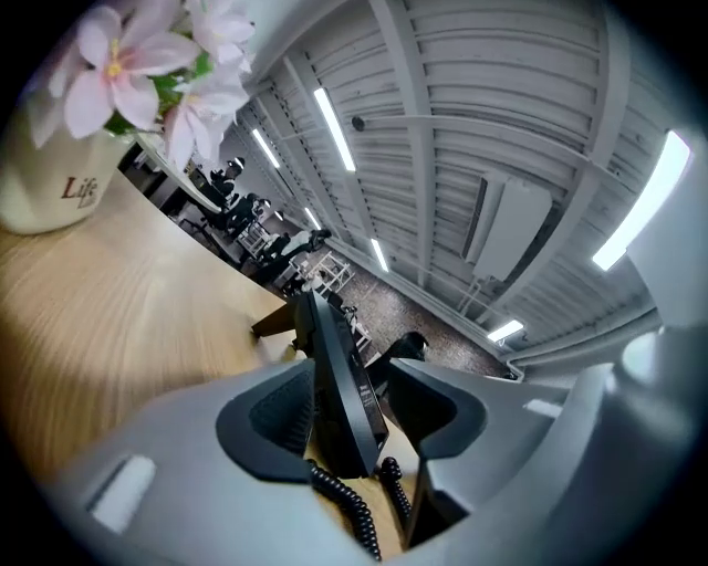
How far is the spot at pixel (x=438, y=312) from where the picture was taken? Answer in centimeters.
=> 404.6 cm
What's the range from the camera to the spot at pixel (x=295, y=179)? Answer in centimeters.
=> 471.0 cm
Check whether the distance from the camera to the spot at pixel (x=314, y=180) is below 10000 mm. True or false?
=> true
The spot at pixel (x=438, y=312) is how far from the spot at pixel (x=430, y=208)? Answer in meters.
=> 2.811 m
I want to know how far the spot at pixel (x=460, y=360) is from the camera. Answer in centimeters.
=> 347.2 cm
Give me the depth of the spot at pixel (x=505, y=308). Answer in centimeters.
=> 255.6 cm
